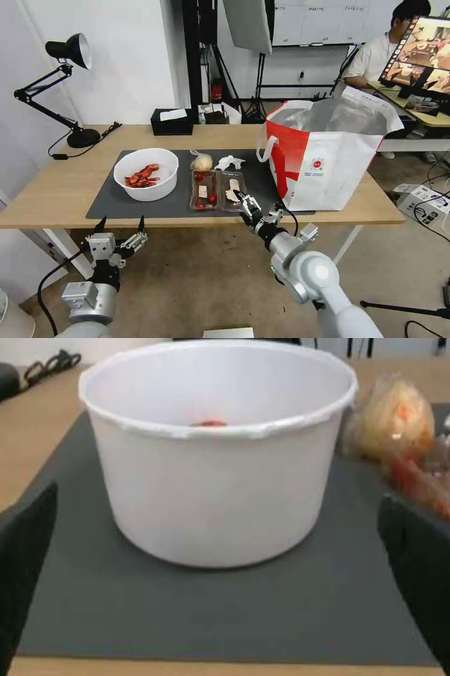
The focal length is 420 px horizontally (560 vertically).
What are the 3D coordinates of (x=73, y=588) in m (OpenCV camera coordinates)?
(-0.111, 0.045, 0.296)

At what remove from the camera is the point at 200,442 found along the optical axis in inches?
10.01

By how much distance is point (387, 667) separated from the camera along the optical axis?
0.823 ft

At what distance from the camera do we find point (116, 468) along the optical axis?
29.5 centimetres

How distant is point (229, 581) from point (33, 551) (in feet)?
0.684

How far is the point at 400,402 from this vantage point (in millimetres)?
439

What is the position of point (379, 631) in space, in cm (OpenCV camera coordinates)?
(9.6, 5.8, 27.1)

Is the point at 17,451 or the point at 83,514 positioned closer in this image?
the point at 83,514

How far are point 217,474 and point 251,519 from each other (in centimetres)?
4.0

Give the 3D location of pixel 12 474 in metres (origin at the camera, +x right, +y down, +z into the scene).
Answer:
(-0.234, -0.028, 0.439)

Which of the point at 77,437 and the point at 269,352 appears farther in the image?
the point at 77,437

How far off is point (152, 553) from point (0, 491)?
20.1 centimetres

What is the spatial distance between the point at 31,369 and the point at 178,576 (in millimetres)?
588

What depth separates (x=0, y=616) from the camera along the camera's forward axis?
0.290 feet

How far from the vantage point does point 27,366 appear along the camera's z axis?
826mm

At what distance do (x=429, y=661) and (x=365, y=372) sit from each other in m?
0.577

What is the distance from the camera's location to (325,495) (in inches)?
15.75

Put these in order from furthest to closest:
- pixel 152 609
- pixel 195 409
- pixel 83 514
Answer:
pixel 195 409 → pixel 83 514 → pixel 152 609

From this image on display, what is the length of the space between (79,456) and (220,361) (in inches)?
7.03

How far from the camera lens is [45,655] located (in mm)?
251

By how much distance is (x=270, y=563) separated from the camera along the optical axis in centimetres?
32.1

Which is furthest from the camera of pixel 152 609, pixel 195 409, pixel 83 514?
pixel 195 409

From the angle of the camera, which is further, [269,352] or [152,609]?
[269,352]
